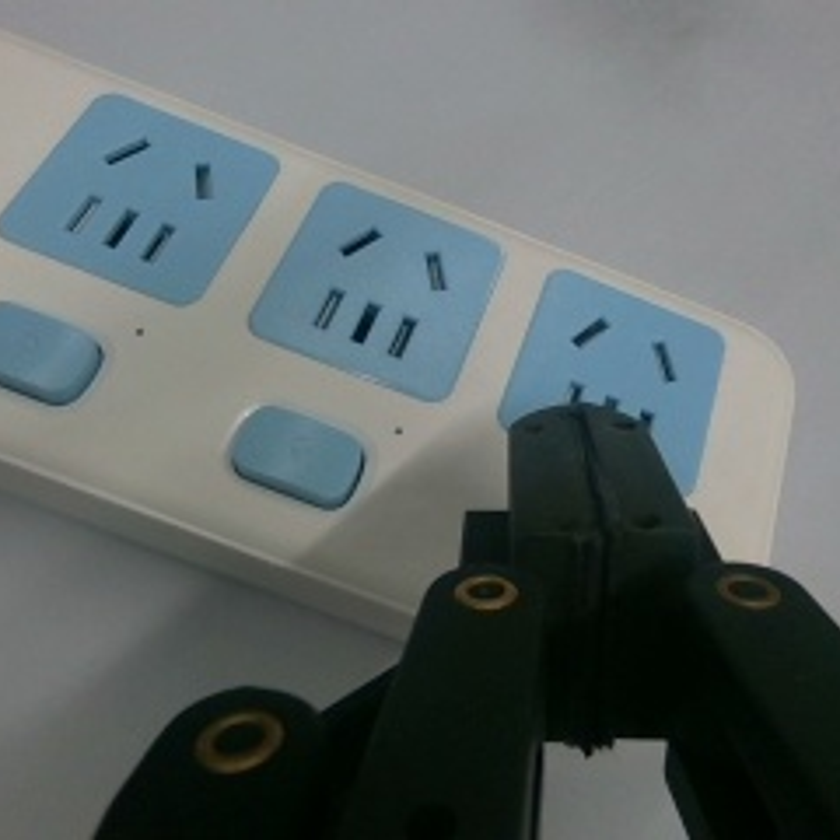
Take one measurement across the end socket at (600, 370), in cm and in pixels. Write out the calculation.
True size ≈ 3.4 cm
Endpoints: (526, 343), (713, 413)
Apparent size = √((713 − 526)² + (413 − 343)²) = 200 px
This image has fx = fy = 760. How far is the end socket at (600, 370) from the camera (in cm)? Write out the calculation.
Depth = focal length × true size ÷ apparent size = 760 × 3.4 ÷ 200 = 12.9 cm
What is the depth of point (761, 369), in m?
0.135
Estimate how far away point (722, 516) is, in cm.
12.2
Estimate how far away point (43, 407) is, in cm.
10.9
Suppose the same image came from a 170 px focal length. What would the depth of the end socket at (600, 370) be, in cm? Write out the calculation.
Depth = focal length × true size ÷ apparent size = 170 × 3.4 ÷ 200 = 2.9 cm
